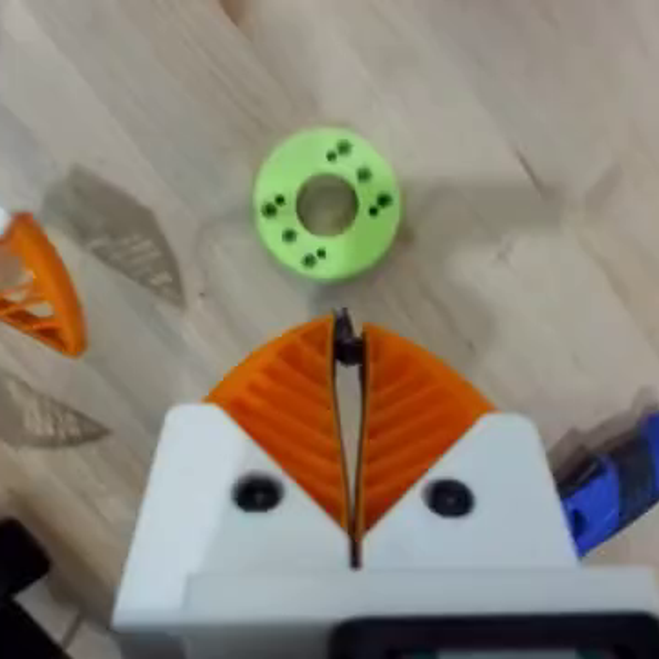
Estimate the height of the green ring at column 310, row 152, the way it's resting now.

0.021 meters

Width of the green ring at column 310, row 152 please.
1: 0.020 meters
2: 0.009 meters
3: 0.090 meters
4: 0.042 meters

3

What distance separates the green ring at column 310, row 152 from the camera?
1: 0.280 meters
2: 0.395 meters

2

